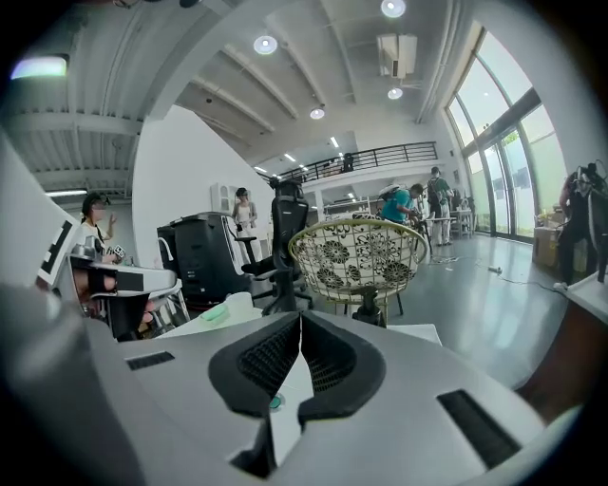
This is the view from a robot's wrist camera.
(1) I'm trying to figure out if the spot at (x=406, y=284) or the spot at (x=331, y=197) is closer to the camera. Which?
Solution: The spot at (x=406, y=284)
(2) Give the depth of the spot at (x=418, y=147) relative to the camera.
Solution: 3.78 metres
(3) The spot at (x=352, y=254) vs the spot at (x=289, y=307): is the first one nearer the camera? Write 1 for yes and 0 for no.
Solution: 0
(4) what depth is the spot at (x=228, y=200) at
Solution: 2.79 metres
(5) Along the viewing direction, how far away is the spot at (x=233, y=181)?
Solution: 3.20 metres
